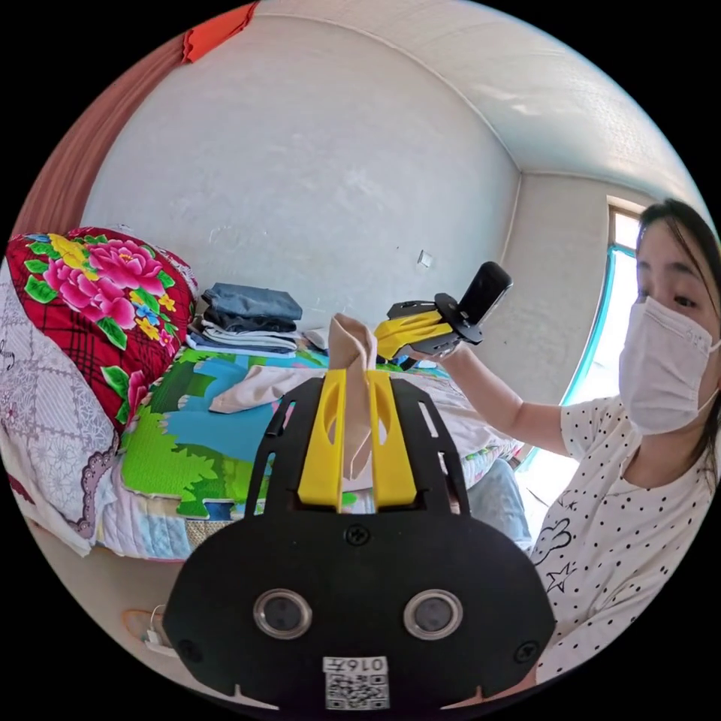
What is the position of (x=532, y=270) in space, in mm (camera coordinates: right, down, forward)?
(1960, -1117, 1841)

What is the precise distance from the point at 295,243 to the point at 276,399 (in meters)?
1.030

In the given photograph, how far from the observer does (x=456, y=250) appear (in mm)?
1750

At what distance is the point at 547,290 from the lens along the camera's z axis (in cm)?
171.3

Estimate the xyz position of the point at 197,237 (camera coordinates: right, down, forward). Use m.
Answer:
(-0.940, -0.730, 0.839)

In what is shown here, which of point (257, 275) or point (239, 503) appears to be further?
point (257, 275)

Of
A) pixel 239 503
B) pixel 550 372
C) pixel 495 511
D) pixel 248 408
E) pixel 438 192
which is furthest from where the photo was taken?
pixel 550 372

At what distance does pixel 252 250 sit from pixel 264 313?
0.557 meters

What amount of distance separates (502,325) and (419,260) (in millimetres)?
1363

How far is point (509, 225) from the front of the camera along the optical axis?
77.54 inches

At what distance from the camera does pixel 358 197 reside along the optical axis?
1.167 meters

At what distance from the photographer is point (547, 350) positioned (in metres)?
1.721

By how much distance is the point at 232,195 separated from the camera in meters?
0.826

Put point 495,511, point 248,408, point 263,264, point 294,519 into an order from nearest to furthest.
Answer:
point 294,519 → point 248,408 → point 495,511 → point 263,264

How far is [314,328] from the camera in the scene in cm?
146.3

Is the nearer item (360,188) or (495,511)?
(495,511)

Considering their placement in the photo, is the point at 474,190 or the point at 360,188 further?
the point at 474,190

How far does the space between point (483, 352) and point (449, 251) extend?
4.279ft

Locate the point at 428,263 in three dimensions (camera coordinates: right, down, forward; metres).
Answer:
(0.565, -0.902, 1.666)

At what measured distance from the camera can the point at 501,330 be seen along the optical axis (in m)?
2.180

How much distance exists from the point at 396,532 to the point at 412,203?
1901 millimetres

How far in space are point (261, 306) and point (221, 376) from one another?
14.98 inches

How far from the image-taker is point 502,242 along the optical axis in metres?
2.021
